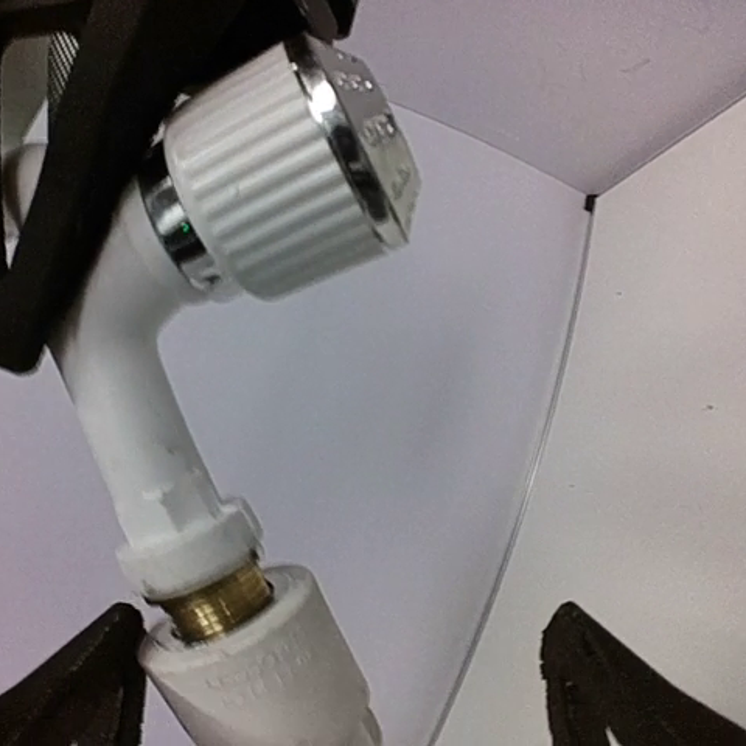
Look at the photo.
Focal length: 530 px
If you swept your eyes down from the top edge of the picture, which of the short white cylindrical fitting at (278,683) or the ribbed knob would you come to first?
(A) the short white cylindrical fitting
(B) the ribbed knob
(B)
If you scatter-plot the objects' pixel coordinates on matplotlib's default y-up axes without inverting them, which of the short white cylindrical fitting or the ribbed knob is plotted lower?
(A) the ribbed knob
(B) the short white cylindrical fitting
(A)
